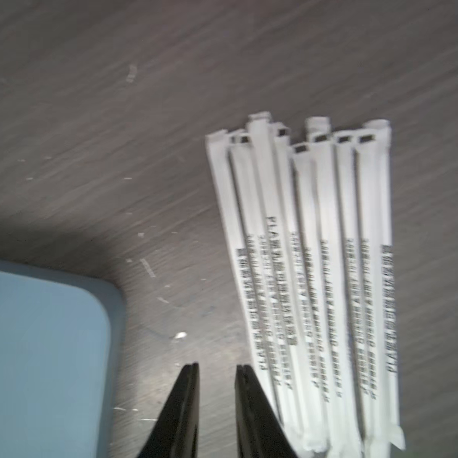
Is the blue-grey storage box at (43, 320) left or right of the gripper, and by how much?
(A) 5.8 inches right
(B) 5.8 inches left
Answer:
(B) 5.8 inches left
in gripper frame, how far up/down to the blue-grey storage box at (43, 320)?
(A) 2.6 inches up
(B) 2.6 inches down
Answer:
(B) 2.6 inches down
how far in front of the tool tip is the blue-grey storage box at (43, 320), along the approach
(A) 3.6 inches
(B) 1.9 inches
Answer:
(A) 3.6 inches
